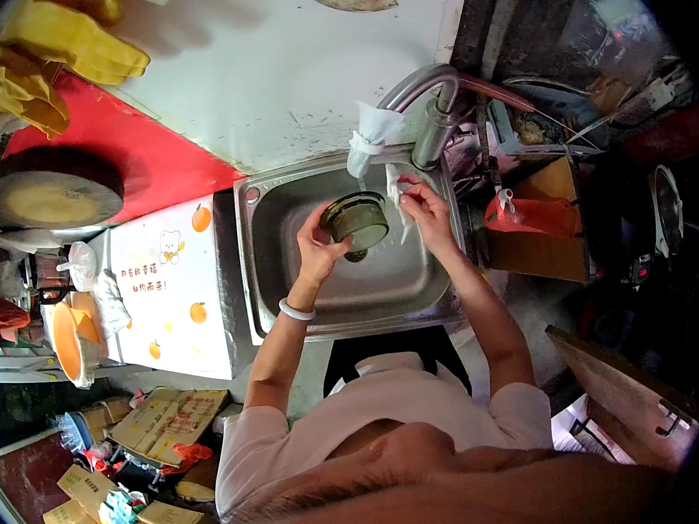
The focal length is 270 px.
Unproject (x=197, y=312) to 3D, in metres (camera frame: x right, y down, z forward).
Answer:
(-0.391, 0.132, 0.606)

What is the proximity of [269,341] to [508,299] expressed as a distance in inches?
47.89

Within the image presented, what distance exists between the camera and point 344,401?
0.312m

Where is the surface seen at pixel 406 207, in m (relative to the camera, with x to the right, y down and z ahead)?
(0.081, -0.077, 0.373)

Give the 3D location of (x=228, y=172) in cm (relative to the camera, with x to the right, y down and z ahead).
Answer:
(-27.1, -20.6, 54.2)

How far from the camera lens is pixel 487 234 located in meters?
1.169

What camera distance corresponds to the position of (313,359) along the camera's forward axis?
1.294 m

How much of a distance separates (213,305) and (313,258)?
0.370 metres

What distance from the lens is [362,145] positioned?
23.6 centimetres

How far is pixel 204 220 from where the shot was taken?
1.982ft

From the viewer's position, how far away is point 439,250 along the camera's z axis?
1.217ft

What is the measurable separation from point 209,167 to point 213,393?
138.6 cm

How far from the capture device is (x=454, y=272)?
373mm

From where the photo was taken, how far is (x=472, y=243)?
124.2 cm

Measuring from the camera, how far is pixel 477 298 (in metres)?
0.362

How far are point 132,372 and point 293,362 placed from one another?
74.83 inches
